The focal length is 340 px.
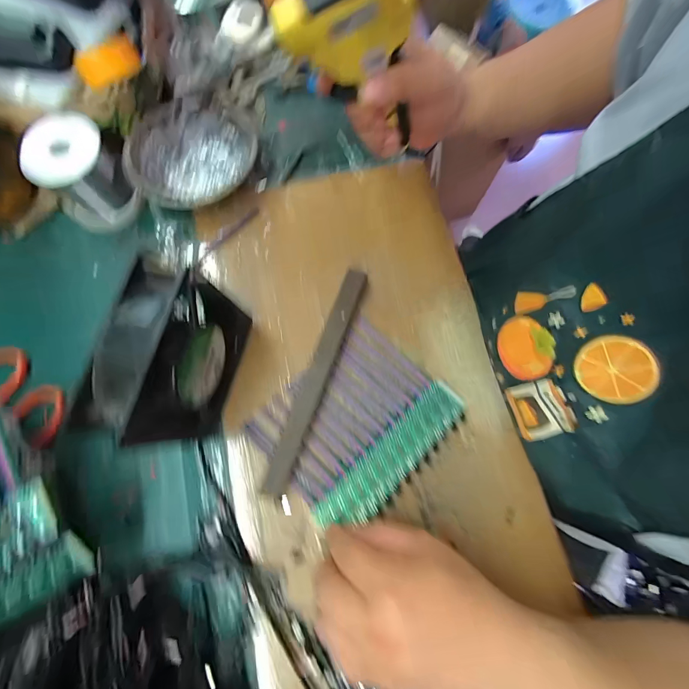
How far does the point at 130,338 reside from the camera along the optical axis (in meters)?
0.20

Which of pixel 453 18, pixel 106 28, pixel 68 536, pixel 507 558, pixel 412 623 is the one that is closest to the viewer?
pixel 412 623

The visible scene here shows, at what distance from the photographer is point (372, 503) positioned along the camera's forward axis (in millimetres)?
282

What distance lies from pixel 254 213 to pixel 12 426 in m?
0.29

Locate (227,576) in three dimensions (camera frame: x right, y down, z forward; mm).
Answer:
(-91, 182, 267)

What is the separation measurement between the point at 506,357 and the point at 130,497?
35.1 cm

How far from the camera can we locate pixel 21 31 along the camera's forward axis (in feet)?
1.02

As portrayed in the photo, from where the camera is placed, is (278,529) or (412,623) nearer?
(412,623)

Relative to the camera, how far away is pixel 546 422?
10.82 inches

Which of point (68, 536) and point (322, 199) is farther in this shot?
point (322, 199)

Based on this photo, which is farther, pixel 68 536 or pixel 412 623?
pixel 68 536

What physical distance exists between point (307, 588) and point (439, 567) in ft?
0.38

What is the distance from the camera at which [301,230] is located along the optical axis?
0.36 metres

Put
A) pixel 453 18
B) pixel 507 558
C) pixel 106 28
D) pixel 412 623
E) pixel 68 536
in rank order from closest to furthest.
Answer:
1. pixel 412 623
2. pixel 68 536
3. pixel 507 558
4. pixel 106 28
5. pixel 453 18

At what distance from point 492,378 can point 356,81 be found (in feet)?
0.89

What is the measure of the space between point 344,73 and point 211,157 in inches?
7.45

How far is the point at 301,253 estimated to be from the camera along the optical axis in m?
0.35

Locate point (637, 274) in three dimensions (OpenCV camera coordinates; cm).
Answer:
(18.5, -4.4, 21.6)

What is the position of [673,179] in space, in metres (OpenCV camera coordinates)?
(0.185, -0.093, 0.192)

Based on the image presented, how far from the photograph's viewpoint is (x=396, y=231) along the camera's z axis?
362 millimetres

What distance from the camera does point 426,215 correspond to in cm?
36.7

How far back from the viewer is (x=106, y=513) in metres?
0.29

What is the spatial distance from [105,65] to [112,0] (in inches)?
2.86
